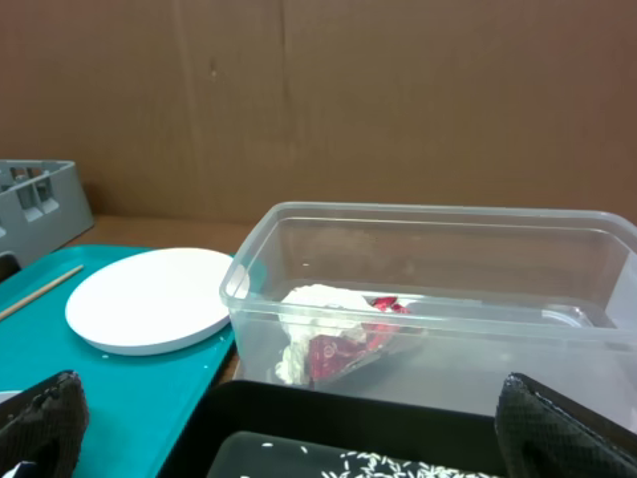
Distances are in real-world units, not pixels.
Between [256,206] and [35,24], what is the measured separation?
414 millimetres

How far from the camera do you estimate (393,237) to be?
1.427 feet

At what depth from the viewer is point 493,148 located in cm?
55.9

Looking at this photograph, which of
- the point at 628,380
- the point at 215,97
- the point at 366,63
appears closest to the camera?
the point at 628,380

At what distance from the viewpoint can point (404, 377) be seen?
283mm

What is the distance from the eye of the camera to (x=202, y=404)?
0.931 ft

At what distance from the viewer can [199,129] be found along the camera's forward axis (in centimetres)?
61.8

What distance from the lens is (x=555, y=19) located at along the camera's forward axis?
48.6cm

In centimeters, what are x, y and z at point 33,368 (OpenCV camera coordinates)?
(-25.6, 11.6, 36.8)

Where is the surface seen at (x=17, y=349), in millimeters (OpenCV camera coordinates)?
(-287, 106, 390)

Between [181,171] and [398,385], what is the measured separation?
49.6 centimetres

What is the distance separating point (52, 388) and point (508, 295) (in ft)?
1.437

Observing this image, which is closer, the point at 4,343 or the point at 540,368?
the point at 540,368

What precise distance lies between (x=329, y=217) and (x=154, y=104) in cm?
35.3

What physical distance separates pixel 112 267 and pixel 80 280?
5.5 centimetres

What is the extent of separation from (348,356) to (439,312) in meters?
0.179

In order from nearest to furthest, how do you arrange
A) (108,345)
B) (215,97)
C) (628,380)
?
(628,380) < (108,345) < (215,97)

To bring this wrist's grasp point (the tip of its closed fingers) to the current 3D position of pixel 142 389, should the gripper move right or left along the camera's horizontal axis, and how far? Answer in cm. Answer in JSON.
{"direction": "left", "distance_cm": 13.8}

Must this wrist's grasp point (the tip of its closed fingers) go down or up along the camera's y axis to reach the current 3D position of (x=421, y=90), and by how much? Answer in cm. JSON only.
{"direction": "up", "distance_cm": 21.8}

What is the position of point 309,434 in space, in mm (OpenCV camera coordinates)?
(-6, 135, 298)

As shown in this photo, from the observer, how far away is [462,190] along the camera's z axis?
1.936 feet

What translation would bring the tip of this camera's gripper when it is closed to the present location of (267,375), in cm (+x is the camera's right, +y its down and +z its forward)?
(-3.1, 6.5, 21.9)

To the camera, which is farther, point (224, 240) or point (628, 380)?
point (224, 240)

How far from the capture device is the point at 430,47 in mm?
518

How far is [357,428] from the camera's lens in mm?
288

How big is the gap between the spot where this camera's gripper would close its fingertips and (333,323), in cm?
18.3

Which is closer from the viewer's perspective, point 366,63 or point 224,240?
point 366,63
